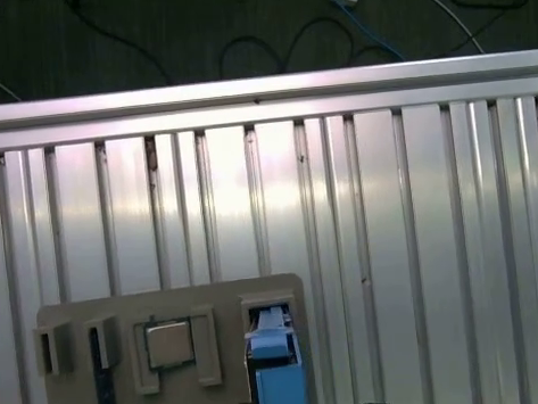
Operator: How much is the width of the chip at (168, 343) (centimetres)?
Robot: roughly 3.2cm
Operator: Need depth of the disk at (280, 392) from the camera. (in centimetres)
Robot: Approximately 19.9cm.
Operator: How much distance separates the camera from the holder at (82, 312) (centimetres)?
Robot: About 34.6cm.
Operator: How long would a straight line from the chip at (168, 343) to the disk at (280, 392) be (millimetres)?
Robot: About 164mm apart.
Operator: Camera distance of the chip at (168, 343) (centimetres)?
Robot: 33.9cm.
